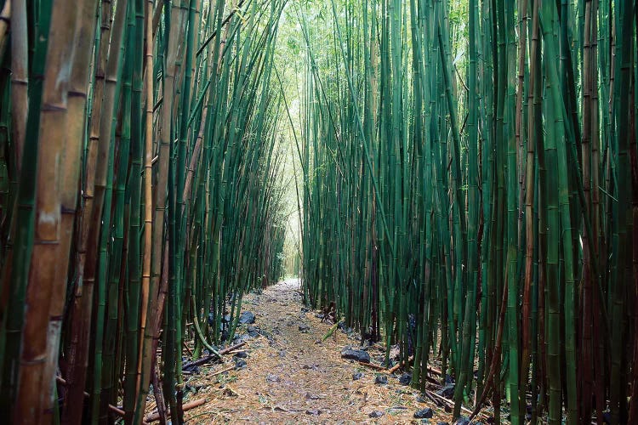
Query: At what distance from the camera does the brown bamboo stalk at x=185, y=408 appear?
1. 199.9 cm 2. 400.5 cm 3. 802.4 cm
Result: 2. 400.5 cm
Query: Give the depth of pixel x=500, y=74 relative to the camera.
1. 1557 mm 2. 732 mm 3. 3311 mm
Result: 3. 3311 mm
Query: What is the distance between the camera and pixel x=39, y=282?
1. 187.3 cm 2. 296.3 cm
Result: 1. 187.3 cm
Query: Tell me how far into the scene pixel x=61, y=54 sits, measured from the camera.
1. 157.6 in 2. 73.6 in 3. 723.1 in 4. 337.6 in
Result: 2. 73.6 in
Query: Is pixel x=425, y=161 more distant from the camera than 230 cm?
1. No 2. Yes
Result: 2. Yes
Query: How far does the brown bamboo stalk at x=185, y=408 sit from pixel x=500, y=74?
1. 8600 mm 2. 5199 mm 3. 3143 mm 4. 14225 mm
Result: 3. 3143 mm
